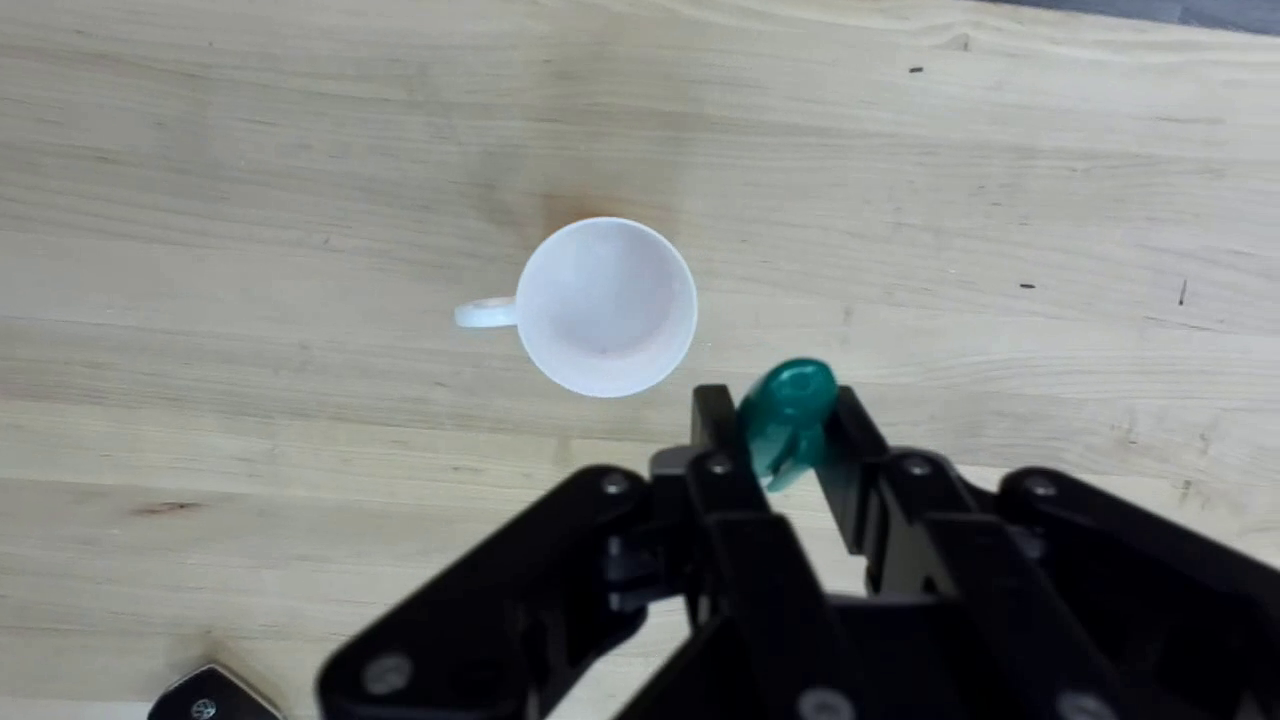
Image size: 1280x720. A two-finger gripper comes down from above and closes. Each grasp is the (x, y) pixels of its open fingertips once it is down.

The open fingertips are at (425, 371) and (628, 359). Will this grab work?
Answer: No

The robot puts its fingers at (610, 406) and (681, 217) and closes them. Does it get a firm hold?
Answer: Yes

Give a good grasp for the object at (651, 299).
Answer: [[508, 300], [707, 294]]

